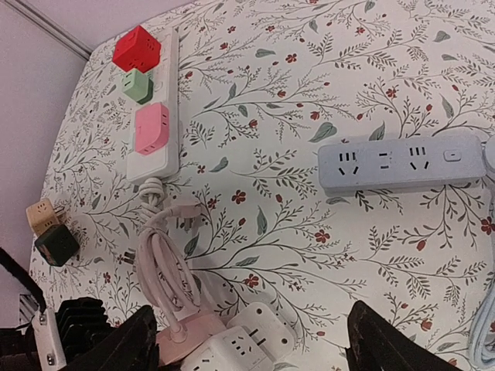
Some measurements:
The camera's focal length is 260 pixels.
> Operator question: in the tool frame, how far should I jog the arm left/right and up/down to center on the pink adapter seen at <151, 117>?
In the end effector's frame, pointing the fingers straight at the pink adapter seen at <151, 117> calls for a shift of 12.9 cm left and 3.0 cm up.
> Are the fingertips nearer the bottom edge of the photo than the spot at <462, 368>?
No.
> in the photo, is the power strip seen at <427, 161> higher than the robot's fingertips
Yes.
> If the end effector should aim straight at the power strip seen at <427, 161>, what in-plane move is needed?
Slide 16.5 cm right and 2.0 cm up.
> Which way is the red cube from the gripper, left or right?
From what I can see, left.
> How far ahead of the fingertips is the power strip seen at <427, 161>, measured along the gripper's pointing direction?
Estimated 13.2 cm.
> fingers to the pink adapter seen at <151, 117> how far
About 30.5 cm from the pink adapter seen at <151, 117>.
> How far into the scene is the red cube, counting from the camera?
The camera is 35.8 cm from the red cube.
